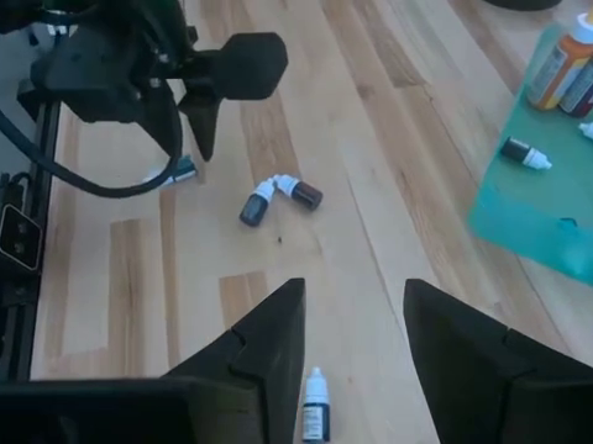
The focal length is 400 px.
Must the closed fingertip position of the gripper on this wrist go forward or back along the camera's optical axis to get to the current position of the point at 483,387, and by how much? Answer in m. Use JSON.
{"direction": "back", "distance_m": 0.044}

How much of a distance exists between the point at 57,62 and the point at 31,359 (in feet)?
0.699

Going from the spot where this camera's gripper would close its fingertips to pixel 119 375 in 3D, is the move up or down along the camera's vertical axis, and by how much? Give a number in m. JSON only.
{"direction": "down", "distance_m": 0.093}

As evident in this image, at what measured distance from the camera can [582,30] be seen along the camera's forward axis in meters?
0.357

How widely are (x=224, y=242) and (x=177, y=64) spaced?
0.146 m

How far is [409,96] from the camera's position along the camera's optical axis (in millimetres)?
446

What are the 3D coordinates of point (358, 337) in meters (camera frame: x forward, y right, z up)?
(0.308, 0.049, -0.089)

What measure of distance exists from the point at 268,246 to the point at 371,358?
0.126 metres

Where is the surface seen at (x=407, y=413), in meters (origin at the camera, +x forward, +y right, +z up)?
(0.279, 0.079, -0.137)

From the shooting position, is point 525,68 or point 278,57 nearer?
point 278,57

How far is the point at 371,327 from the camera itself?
312mm

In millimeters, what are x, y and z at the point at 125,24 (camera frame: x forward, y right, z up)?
(256, -106, 124)

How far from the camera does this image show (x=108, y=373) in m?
0.299

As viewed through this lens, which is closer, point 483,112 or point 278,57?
point 278,57

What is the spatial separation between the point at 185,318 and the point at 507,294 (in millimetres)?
262

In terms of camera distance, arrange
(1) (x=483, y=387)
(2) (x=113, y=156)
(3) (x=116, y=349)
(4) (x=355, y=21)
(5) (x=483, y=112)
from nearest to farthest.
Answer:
(1) (x=483, y=387) < (3) (x=116, y=349) < (2) (x=113, y=156) < (5) (x=483, y=112) < (4) (x=355, y=21)

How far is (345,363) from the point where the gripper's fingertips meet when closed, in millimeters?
210

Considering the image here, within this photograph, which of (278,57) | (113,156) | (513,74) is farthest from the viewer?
(513,74)

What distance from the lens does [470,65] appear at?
47.3 centimetres

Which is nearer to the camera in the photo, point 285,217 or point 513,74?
point 285,217

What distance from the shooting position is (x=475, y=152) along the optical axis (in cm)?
40.3

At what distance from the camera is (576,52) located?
0.370 m

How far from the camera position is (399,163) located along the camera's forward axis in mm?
396

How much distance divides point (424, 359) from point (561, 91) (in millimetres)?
439

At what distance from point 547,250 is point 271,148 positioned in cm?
26.7

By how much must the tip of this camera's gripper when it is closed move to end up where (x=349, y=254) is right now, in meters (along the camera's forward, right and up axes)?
(0.237, 0.029, -0.009)

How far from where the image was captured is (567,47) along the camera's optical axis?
14.67 inches
